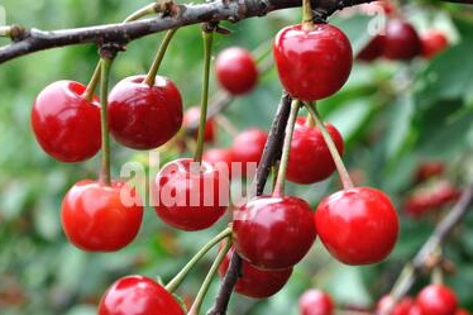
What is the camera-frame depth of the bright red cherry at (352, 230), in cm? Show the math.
Edges: (315, 225), (399, 225)
True span across the view ≈ 2.0 cm
Span in the image = 399 - 315 = 84 px
Focal length ≈ 1400 px
Depth = focal length × true span / span in the image = 1400 × 2.0 / 84 = 33.3 cm
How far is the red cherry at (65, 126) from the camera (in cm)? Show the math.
Edges: (65, 79), (65, 162)
True span across the view ≈ 2.1 cm
Span in the image = 162 - 79 = 83 px
Depth = focal length × true span / span in the image = 1400 × 2.1 / 83 = 35.4 cm
